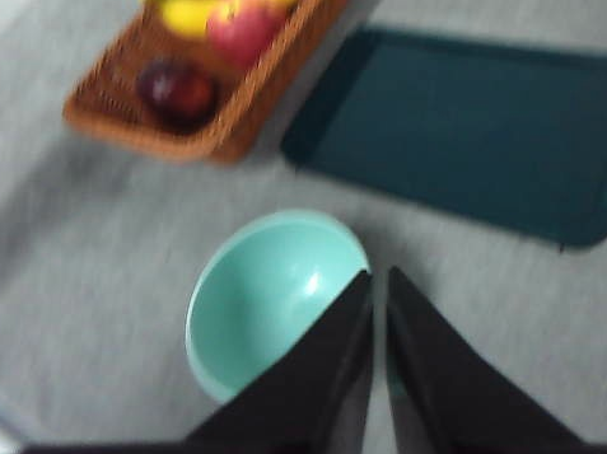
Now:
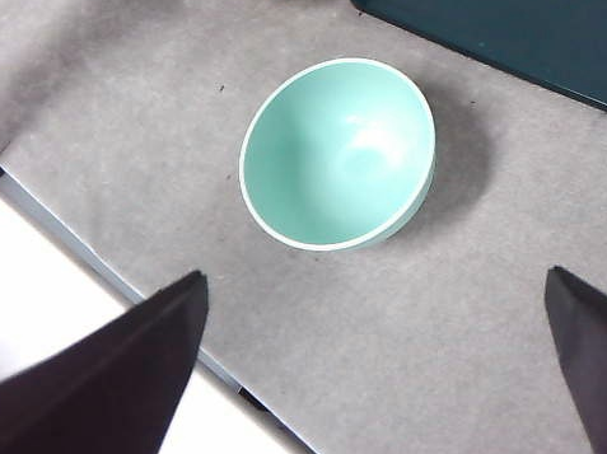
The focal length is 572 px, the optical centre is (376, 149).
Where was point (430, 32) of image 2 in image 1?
[361, 182]
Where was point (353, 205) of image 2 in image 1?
hidden
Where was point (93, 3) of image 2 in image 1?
[41, 189]
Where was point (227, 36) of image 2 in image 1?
[173, 206]
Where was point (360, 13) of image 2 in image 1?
[296, 171]
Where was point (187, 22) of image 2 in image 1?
[134, 197]
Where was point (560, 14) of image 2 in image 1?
[472, 155]
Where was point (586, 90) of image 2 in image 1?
[503, 219]
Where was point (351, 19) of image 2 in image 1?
[289, 178]
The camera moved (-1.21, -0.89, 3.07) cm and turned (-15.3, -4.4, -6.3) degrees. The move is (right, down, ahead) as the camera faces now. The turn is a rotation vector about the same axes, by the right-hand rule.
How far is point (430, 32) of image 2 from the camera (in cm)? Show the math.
Match in image 1: (361, 182)
Lens distortion: small
Without the rotation = (361, 182) rotated by (15.3, 4.4, 6.3) degrees = (410, 28)
Parallax in x = 410 - 430 = -20 px
Pixels from centre = 410 - 376 = 34 px
Depth = (focal length × move right - pixels from centre × move ahead) / parallax = (572 × (-1.21) - 34 × 3.07) / (-20) = (-692.12 - 104.38) / (-20) = -796.5 / (-20) = 39.8 cm
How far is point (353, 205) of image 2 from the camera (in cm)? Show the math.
Match in image 1: hidden, so can't triangulate
Estimated depth ≈ 37.0 cm
